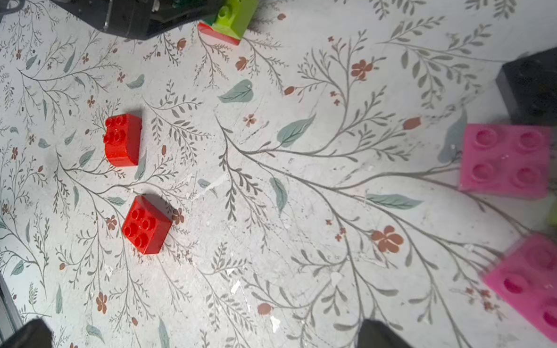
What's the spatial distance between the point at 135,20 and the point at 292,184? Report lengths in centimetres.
14.6 cm
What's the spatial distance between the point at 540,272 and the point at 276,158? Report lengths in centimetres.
14.7 cm
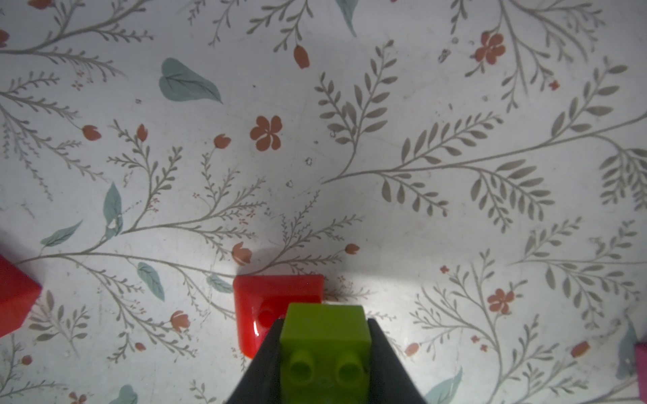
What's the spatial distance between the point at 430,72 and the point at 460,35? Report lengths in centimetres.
1.9 cm
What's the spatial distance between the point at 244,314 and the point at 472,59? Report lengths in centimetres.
15.5 cm
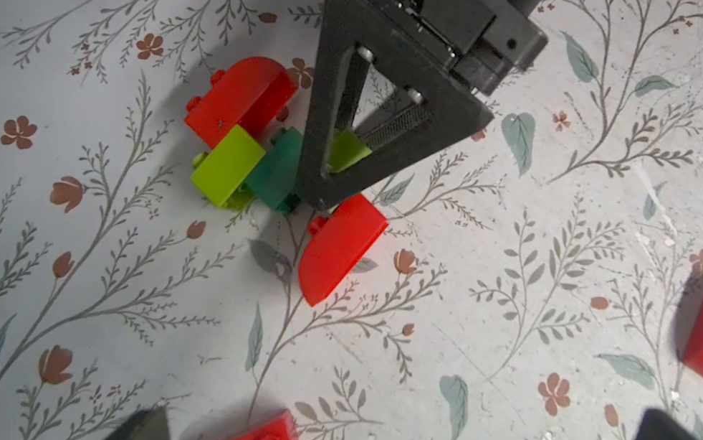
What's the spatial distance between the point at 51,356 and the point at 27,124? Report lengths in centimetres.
10.8 cm
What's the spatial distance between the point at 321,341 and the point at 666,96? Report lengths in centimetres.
23.1 cm
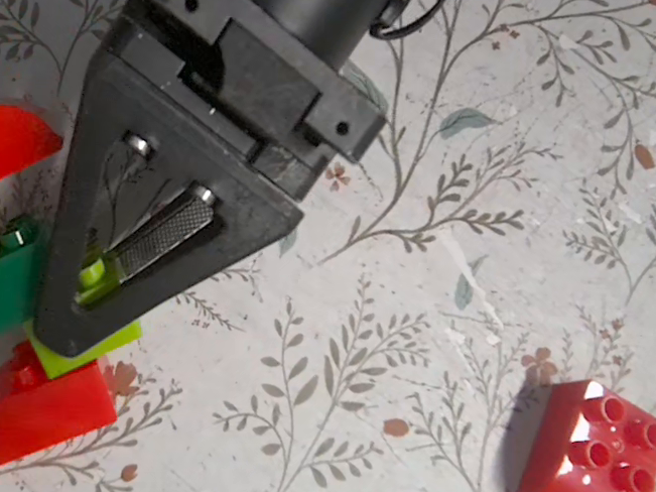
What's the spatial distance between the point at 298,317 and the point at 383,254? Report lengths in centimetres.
4.3 cm
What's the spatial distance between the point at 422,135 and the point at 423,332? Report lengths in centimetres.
7.7 cm
